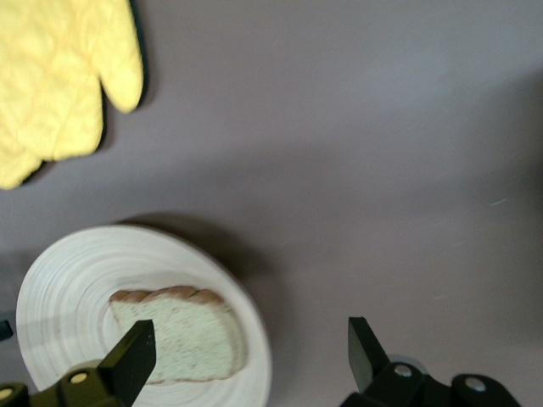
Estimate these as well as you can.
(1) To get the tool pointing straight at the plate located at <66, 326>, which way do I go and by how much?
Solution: Left 9.3 inches, then down 4.4 inches.
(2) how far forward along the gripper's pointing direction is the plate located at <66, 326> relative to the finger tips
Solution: Roughly 8.5 inches.
